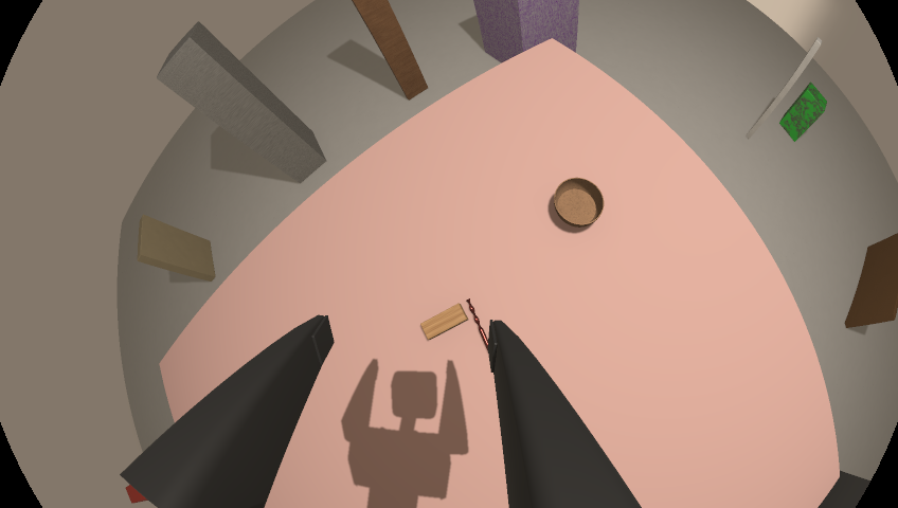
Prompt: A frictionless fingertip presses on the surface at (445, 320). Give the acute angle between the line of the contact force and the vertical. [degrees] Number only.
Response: 0

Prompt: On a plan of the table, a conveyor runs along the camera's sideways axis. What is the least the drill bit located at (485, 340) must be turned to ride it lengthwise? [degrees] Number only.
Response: 67

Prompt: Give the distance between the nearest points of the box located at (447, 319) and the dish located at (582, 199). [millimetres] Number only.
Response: 154

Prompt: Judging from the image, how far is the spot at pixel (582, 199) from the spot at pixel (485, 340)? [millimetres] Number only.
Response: 206

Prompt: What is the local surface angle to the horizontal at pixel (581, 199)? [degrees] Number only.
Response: 0

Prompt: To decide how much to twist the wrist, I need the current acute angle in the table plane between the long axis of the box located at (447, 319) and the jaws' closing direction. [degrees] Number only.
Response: 28

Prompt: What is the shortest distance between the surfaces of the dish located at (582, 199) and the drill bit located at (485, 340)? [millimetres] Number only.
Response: 141

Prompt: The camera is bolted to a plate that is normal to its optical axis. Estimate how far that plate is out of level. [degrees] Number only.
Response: 20

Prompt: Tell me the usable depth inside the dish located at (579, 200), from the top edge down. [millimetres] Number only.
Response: 20

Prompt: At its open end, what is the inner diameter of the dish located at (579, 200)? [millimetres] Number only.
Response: 58

